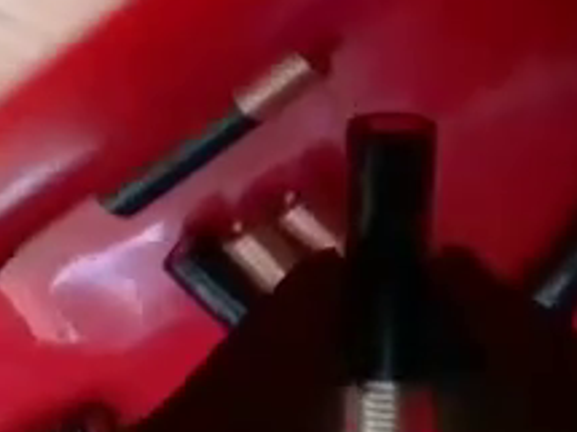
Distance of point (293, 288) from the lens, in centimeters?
9.0

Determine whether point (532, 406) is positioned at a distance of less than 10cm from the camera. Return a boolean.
true

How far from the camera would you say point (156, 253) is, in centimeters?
15.1

